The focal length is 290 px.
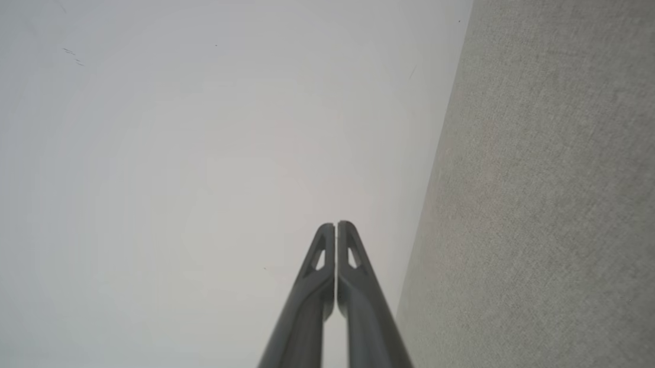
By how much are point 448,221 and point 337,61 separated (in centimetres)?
30.8

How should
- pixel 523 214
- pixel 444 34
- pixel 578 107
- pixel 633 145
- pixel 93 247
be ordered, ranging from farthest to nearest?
pixel 93 247 → pixel 444 34 → pixel 523 214 → pixel 578 107 → pixel 633 145

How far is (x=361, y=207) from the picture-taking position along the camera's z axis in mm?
589

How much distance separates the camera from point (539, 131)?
0.624 feet

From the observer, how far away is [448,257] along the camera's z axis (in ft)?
1.09

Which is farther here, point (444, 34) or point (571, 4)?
point (444, 34)

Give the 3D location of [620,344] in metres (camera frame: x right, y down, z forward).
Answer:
(0.142, 0.077, 0.132)

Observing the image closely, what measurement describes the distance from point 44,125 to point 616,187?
0.73 metres

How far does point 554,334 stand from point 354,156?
16.04 inches

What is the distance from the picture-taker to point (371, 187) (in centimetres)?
57.2

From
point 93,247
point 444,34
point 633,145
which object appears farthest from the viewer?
point 93,247

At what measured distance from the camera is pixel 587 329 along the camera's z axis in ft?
0.49

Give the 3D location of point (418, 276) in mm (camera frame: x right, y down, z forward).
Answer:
(141, 144, 451)

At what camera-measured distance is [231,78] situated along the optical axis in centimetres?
48.0

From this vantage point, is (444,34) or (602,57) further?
(444,34)

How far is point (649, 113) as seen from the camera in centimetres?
12.2

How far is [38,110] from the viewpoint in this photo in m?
0.48

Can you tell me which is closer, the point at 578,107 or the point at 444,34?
the point at 578,107

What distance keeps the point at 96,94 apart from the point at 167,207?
227 millimetres

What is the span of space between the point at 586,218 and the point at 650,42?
0.292 feet

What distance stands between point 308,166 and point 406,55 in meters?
0.26

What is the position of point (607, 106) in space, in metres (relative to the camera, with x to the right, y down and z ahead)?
(0.143, -0.040, 0.142)

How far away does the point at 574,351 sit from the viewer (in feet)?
0.52
